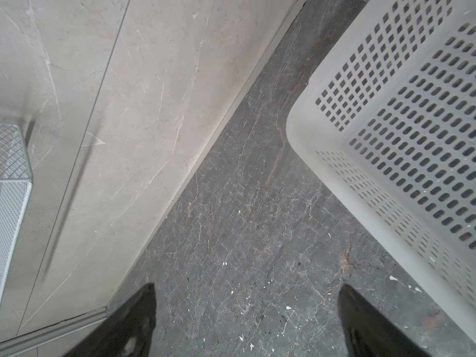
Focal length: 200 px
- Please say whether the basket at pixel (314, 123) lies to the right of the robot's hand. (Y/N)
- Y
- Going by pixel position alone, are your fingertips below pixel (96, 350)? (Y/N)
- N.
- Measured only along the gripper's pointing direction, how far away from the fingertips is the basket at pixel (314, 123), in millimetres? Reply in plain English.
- That'd be 188 millimetres.
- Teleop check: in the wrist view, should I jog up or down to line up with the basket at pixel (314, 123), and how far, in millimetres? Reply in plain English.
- About 33 millimetres up.
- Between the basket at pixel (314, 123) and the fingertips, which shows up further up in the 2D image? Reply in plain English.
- In the 2D image, the basket at pixel (314, 123) appears further up.
